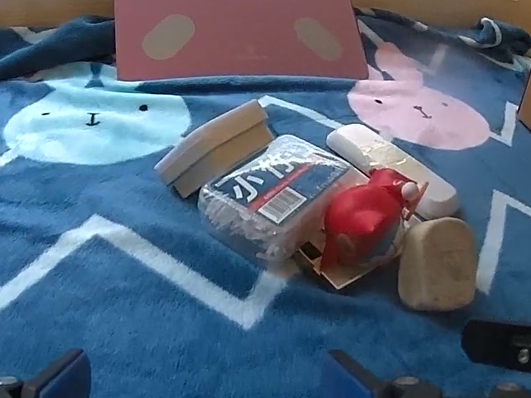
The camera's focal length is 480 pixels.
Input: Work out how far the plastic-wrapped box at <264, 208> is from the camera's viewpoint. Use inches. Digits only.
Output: 9.6
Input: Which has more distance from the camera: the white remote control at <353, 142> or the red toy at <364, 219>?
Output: white remote control
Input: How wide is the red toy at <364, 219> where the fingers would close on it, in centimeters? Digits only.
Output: 4.0
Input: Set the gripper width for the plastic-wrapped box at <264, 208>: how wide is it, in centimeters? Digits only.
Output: 5.6
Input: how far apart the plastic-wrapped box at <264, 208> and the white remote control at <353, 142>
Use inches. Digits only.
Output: 5.4
